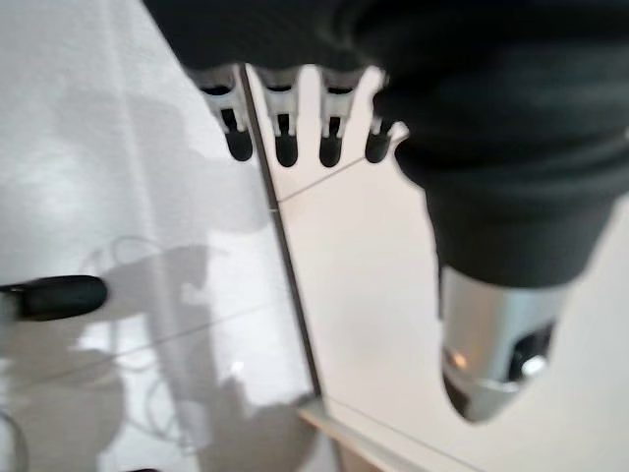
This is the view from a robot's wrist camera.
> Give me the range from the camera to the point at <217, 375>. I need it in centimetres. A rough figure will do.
63 centimetres.
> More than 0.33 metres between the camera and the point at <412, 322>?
Yep.
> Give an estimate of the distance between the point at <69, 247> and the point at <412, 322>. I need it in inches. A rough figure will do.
23 inches.
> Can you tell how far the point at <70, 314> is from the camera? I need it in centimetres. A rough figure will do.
50 centimetres.
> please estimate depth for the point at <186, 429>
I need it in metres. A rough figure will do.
0.59 metres.
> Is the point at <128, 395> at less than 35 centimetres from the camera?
Nope.
